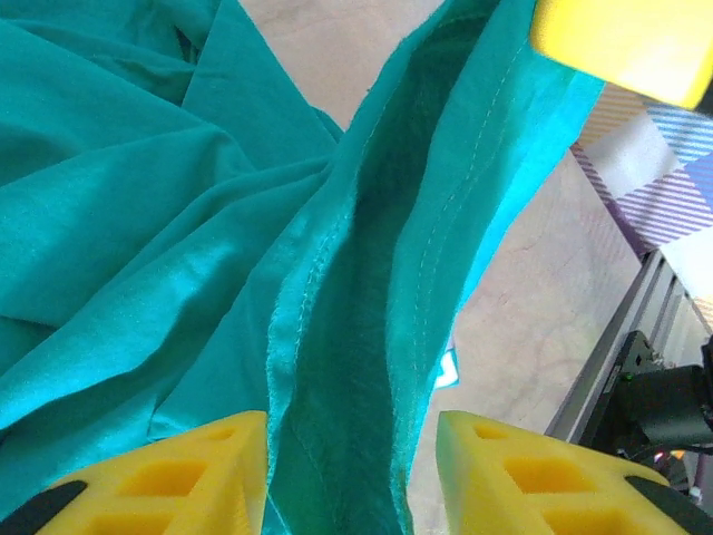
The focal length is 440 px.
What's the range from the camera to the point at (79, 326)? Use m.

Roughly 0.136 metres.

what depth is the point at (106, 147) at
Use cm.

Around 15.7 centimetres.

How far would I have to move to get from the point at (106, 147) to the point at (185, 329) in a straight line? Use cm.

Around 7.2 centimetres, point to point.

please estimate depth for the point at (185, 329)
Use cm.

The camera is 15.7 centimetres from the point at (185, 329).

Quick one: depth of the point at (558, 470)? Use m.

About 0.070 metres.

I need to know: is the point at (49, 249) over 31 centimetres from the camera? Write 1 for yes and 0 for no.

0

